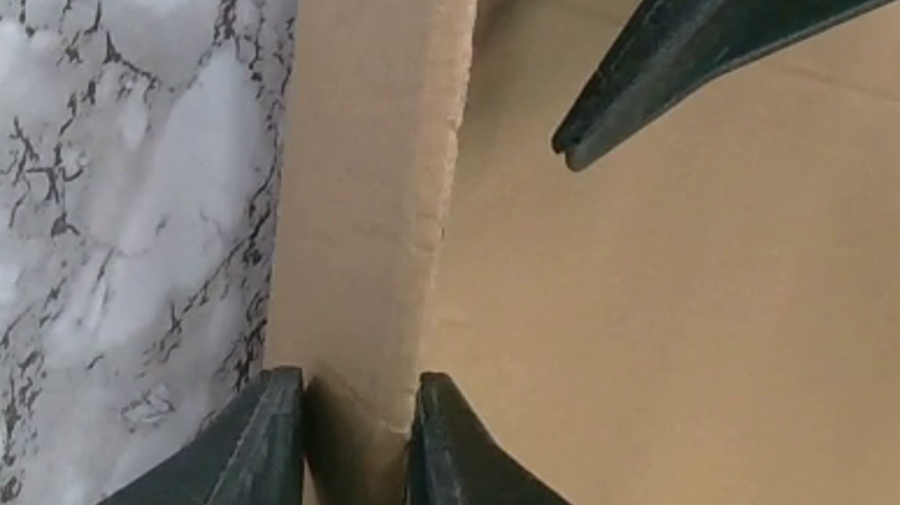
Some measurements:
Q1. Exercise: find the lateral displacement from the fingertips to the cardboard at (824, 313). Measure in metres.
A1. right by 0.128 m

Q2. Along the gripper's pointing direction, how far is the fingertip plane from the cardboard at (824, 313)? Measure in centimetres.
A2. 7.5 cm

